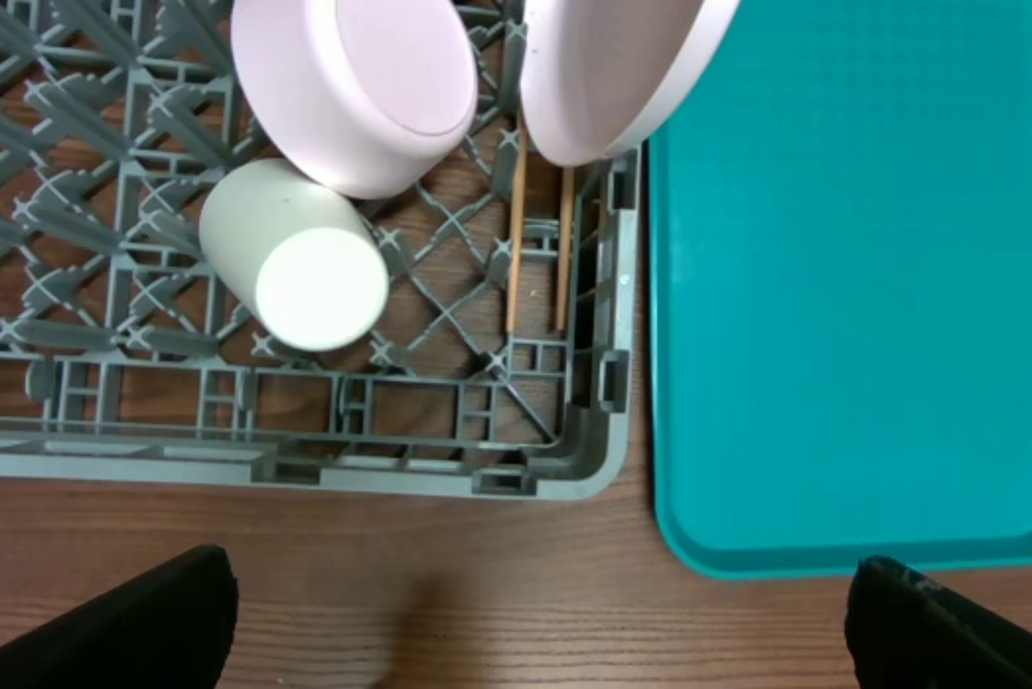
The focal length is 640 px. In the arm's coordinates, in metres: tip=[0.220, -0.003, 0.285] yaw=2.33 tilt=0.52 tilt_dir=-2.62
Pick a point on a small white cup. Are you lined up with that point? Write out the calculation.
Small white cup: at (287, 241)
Going straight down, the gripper lands at: (474, 435)
Offset right in the picture: about -0.080 m
Offset up in the picture: about 0.086 m
Picture right, in the arm's axes = (cos(yaw), sin(yaw)) = (cos(2.33), sin(2.33)) = (-0.688, 0.725)
Picture up, in the arm's axes = (-sin(yaw), cos(yaw)) = (-0.725, -0.688)
Move = offset right * picture right + offset up * picture up = -0.080 * (-0.688, 0.725) + 0.086 * (-0.725, -0.688) = (-0.007, -0.117) m
Target = tip + move = (0.220, -0.003) + (-0.007, -0.117) = (0.213, -0.120) m
Length of the move = sqrt((-0.007)^2 + (-0.117)^2) = 0.117 m
Lined up (within 0.02 m)? 0.117 >= 0.02, so no
